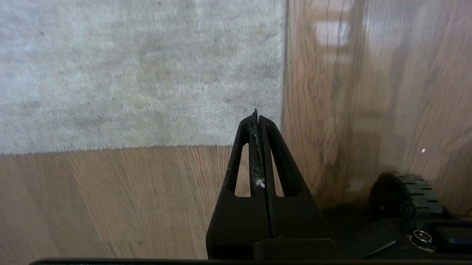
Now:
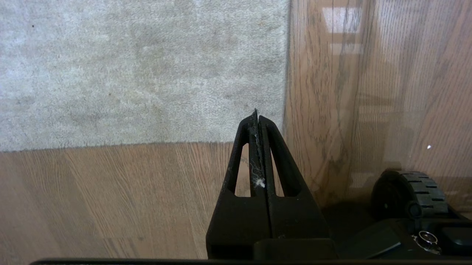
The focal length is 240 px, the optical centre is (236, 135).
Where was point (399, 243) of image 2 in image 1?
[394, 241]
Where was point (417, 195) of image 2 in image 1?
[412, 197]
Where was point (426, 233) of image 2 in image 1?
[421, 232]
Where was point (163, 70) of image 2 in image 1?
[165, 76]
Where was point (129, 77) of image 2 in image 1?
[133, 83]
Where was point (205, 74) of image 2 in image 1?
[206, 79]
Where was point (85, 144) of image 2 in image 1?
[88, 147]
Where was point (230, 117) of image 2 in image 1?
[229, 121]
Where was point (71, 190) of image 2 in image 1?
[73, 193]
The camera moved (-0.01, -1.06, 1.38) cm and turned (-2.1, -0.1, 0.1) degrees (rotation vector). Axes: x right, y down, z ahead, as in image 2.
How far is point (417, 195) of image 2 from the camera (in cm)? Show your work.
Match in image 1: (412, 197)
Lens distortion: small
Corrected for the turn = (412, 197) rotated by (2.1, 0.1, -0.1) degrees = (411, 187)
Disparity in y = 187 − 195 = -8 px, too small to triangulate
Depth ≈ 41.9 cm
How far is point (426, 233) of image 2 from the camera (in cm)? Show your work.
Match in image 1: (421, 232)
Lens distortion: small
Corrected for the turn = (421, 232) rotated by (2.1, 0.1, -0.1) degrees = (419, 222)
Disparity in y = 222 − 233 = -11 px
Pixels from centre = 222 − 135 = 87 px
Depth = (focal length × move down − pixels from centre × move ahead) / disparity = (240 × (-1.06) − 87 × 1.38) / (-11) = (-254.4 − 120.06) / (-11) = -374.46 / (-11) = 34.0 cm
